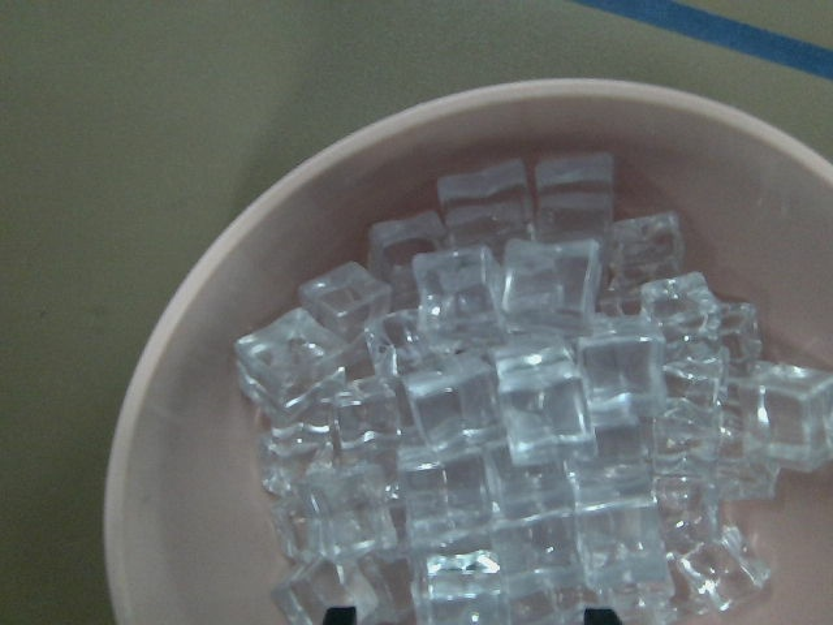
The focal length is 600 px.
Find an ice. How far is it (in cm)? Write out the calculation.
Pixel: (553, 279)
Edges: (505, 287), (598, 287)
Apparent size = 598 - 505 = 93 px
Actual size: about 2.6 cm
Distance = focal length * actual size / apparent size = 600 * 2.6 / 93 = 16.8 cm
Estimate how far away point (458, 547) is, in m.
0.176
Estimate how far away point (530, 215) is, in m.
0.165
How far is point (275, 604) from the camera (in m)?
0.185
